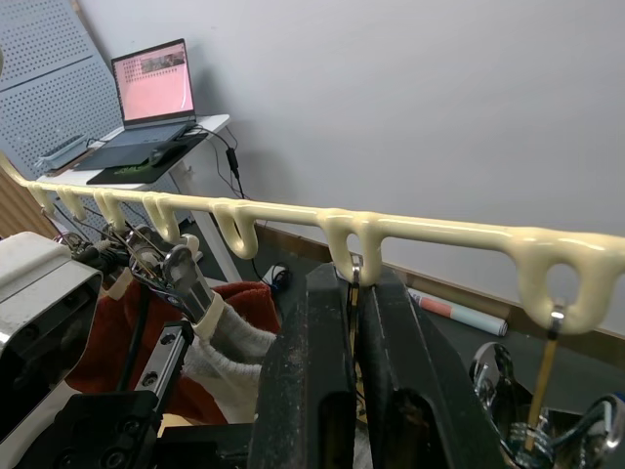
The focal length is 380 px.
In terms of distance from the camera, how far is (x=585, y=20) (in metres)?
0.589

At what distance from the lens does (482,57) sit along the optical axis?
70.4 centimetres

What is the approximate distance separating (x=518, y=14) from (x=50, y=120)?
4.622ft

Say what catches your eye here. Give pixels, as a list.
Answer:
- hanger (293,218)

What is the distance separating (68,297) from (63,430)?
0.042 meters

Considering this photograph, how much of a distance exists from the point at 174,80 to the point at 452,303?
102.6 cm

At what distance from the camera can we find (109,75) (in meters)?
1.404

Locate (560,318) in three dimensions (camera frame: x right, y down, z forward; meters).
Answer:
(0.046, 0.016, 0.071)

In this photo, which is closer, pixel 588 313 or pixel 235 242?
pixel 588 313

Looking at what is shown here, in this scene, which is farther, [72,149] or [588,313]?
[72,149]

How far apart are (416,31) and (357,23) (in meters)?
0.129

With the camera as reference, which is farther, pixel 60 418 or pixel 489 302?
pixel 489 302

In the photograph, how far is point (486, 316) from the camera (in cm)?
101.2

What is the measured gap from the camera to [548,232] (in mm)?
66

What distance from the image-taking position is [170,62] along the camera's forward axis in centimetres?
111.0

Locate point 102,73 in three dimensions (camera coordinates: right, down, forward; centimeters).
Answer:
(-77.8, -58.6, 138.5)

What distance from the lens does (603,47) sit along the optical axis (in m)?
0.595

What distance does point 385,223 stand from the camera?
0.076 m
